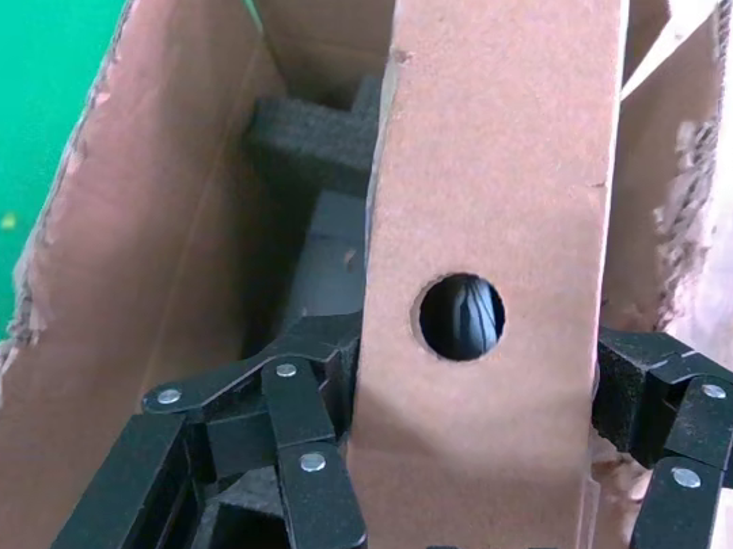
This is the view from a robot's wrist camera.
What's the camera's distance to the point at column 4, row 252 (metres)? 0.543 m or so.
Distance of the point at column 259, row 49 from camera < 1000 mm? yep
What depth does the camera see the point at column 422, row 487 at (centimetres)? Looks like 12.3 cm.
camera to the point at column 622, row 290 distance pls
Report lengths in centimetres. 33.2 cm or so.
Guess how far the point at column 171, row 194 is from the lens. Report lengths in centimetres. Somewhere near 39.9 cm.
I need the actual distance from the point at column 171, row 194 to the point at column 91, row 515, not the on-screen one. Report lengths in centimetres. It's about 34.0 cm.
